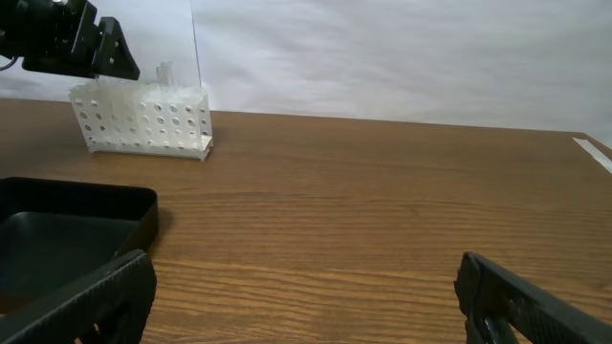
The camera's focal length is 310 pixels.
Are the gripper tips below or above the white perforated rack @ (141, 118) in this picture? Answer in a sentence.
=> In the picture, the gripper tips are below the white perforated rack @ (141, 118).
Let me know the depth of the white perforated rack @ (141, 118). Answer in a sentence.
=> The distance between the lens and the white perforated rack is 0.438 m.
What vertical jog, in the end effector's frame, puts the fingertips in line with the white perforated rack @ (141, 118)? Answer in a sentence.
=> In gripper coordinates, the vertical correction needed to align with the white perforated rack @ (141, 118) is 0.064 m down.
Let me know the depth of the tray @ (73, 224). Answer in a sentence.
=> The distance between the lens and the tray is 0.336 m.
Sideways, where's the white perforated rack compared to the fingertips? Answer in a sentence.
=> The lateral offset of the white perforated rack from the gripper fingertips is 0.236 m to the left.
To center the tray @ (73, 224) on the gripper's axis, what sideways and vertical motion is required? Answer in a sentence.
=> Aligning the claw with the tray @ (73, 224) in the gripper's frame takes 0.254 m to the left and 0.132 m down.
